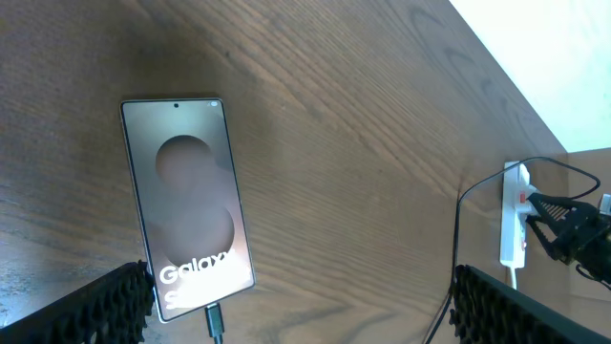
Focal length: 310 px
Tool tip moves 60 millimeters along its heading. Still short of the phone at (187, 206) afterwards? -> yes
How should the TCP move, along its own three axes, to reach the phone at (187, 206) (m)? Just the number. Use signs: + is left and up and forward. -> (0.091, -0.055, 0.130)
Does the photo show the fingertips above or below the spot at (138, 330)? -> above
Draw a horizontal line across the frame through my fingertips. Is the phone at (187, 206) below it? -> no
